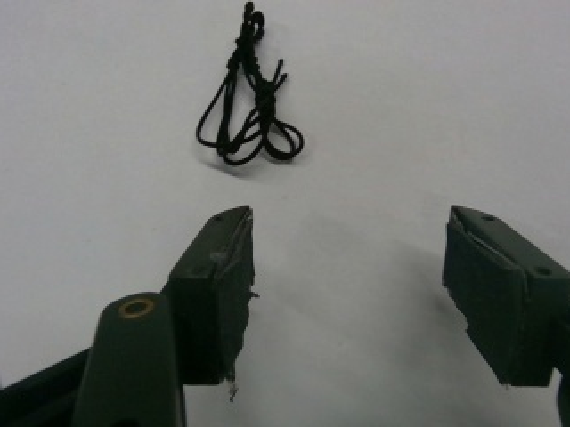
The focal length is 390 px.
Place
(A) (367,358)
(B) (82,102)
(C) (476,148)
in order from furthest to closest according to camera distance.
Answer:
(B) (82,102) > (C) (476,148) > (A) (367,358)

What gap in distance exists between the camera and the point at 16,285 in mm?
134

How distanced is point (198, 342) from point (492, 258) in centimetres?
5.7

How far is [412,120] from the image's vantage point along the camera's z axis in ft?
0.454

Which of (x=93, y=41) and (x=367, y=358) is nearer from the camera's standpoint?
(x=367, y=358)

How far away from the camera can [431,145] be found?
0.438 ft

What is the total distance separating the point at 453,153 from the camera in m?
0.131

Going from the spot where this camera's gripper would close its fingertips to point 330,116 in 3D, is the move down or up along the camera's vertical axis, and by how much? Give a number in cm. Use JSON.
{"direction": "up", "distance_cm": 4.3}

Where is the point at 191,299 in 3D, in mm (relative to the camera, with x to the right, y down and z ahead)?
(-16, 15, 68)

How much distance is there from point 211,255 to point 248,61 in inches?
4.01

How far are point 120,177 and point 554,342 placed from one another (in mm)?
139

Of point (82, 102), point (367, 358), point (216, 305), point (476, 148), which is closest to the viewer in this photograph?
point (216, 305)

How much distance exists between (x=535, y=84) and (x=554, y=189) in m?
0.044

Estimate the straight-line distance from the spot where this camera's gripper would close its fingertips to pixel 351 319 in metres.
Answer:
0.026

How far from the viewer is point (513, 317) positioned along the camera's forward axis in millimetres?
65

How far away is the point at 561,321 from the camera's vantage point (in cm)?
6.2

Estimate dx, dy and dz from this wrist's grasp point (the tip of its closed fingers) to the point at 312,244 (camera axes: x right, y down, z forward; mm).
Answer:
(-9, 4, 14)

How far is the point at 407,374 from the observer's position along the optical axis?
10.7cm

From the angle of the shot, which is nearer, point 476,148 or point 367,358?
point 367,358

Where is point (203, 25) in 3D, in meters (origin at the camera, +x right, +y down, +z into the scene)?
(-0.035, -0.082, 0.171)

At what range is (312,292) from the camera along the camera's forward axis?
0.120 m

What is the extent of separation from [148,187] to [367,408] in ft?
0.334

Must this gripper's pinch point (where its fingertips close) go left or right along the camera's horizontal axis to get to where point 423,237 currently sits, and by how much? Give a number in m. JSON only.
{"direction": "right", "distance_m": 0.026}

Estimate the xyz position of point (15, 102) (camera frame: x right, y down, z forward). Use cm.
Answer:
(-11.0, -4.6, 16.7)

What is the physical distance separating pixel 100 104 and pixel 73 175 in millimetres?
32

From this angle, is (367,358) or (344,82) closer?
(367,358)

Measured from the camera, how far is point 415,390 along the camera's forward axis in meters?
0.105
